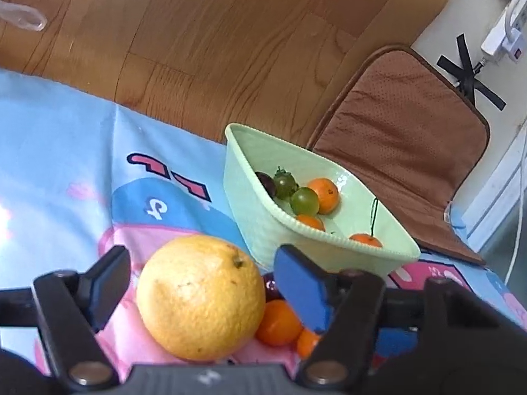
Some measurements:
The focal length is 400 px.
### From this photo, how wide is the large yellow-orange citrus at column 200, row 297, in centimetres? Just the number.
6.4

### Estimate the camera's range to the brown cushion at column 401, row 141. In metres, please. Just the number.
0.585

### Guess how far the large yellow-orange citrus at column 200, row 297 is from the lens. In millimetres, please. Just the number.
173

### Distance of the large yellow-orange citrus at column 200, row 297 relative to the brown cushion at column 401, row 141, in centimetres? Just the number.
52.4

